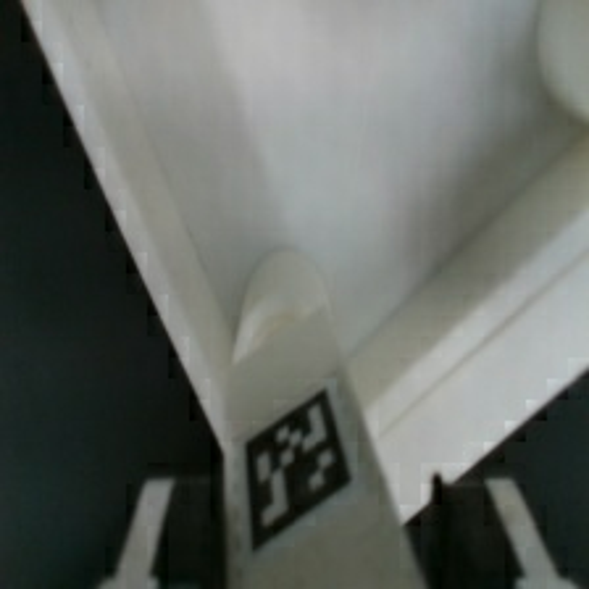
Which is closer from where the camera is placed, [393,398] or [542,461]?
[393,398]

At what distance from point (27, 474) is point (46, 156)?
0.259 ft

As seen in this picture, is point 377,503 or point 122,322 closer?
point 377,503

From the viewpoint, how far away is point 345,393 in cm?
8.5

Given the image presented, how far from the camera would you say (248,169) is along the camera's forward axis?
146 millimetres

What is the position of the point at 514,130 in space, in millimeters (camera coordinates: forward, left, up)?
(143, -74, 31)

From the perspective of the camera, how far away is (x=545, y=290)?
0.410ft

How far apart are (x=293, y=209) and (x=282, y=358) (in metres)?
0.057

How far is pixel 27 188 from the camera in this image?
5.96 inches

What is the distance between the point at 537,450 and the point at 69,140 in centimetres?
19.0

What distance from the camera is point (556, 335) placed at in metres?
0.126

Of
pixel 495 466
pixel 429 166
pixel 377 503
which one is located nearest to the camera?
pixel 377 503

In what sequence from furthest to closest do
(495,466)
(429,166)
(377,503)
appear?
(495,466) > (429,166) > (377,503)

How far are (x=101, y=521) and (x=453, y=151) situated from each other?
16.5 cm

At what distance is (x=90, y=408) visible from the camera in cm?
16.8

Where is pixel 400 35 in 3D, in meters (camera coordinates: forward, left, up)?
(0.137, -0.034, 0.047)

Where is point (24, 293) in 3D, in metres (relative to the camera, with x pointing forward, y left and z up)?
(0.159, 0.105, -0.001)

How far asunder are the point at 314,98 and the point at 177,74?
4.6 cm

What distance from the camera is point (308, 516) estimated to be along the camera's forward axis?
0.084 meters

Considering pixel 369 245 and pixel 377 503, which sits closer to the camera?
pixel 377 503

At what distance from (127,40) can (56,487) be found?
0.363ft

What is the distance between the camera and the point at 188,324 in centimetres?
13.1

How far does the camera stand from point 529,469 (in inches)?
6.65
